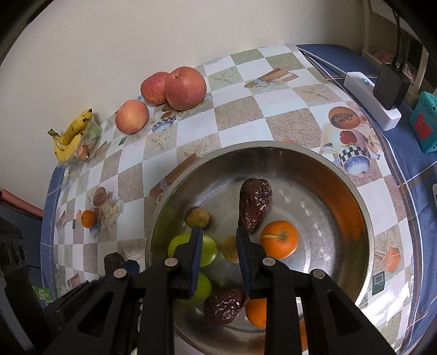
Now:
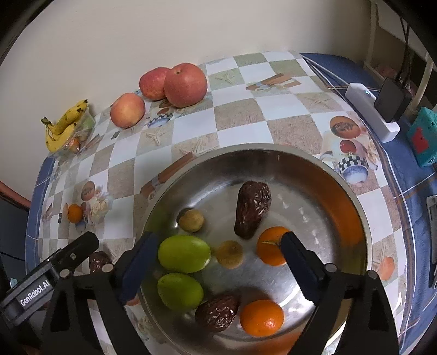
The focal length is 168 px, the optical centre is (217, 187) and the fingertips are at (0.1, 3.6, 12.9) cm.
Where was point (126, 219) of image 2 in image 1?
[137, 221]
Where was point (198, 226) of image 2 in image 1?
[204, 223]
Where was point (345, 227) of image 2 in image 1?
[346, 218]
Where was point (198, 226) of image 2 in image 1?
[204, 224]
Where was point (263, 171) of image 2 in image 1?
[264, 167]
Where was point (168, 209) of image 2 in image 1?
[176, 209]
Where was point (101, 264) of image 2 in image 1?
[116, 264]
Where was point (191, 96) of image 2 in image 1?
[191, 99]
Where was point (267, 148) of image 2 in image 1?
[265, 146]
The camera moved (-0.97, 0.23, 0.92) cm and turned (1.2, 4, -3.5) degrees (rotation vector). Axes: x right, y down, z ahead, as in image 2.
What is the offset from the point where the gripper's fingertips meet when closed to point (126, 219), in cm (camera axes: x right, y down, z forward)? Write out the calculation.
Match in image 1: (137, 221)
Lens distortion: too large to triangulate
Depth ≈ 21.3 cm
Right of the camera ≈ -13.1 cm
Down from the camera ≈ 4.6 cm
From the fingertips = (right, down, depth) − fingertips = (-13.1, 4.6, 21.3) − (0.1, 3.6, 12.9) = (-13.2, 1.0, 8.4) cm
Between the fingers? no
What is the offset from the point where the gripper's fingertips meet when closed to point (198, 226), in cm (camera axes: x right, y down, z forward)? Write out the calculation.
Match in image 1: (204, 223)
Lens distortion: small
Corrected for the turn = (204, 223) rotated by (-1.2, -4, 3.5) degrees = (190, 226)
Disparity in x = 190 − 198 = -8 px, too small to triangulate
Depth ≈ 17.2 cm
Right of the camera = (x − centre x) × depth / focal length = (198 − 217) × 17.2 / 168 = -1.9 cm
Down from the camera = (y − centre y) × depth / focal length = (226 − 187) × 17.2 / 168 = 4.0 cm
From the fingertips = (right, down, depth) − fingertips = (-1.9, 4.0, 17.2) − (0.1, 3.6, 12.9) = (-2.0, 0.4, 4.3) cm
Between the fingers? no
